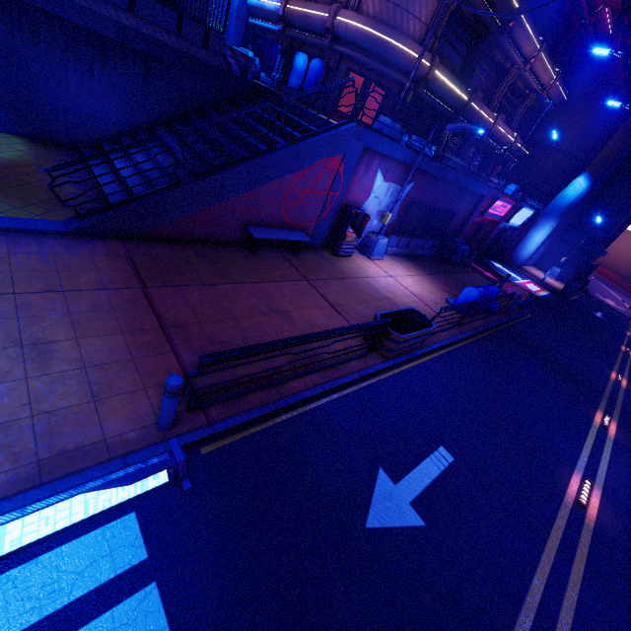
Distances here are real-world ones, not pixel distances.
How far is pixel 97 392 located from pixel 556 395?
44.9 ft

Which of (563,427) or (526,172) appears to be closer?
(563,427)

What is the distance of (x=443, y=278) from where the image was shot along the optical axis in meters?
16.7

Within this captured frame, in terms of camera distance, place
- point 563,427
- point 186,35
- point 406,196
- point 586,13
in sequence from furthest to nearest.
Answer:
point 586,13
point 406,196
point 186,35
point 563,427

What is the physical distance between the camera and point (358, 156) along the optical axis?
11.4 m

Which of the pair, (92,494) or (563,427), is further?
(563,427)

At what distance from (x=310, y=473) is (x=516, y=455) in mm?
5661

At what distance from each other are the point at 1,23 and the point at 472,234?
1029 inches

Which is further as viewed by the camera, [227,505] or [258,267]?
[258,267]

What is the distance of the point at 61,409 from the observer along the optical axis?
4.48 metres

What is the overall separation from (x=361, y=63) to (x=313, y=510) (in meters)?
21.6

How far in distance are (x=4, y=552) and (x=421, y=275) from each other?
15717 mm

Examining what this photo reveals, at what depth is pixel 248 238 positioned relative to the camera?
10.6 m

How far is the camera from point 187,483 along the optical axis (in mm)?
4488

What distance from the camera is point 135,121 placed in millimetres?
12234

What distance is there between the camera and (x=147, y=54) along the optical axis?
36.8 feet

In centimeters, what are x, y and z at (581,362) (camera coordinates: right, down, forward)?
(1276, 225, 1515)

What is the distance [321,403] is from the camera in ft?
22.0

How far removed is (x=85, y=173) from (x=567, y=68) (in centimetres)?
3820

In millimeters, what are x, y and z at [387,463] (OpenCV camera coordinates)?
(1410, 2886, 6137)

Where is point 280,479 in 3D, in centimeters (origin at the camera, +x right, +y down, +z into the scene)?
(-56, 265, 509)

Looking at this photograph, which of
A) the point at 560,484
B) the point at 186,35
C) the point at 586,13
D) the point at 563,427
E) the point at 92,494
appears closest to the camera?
the point at 92,494

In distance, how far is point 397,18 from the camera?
16.3 metres
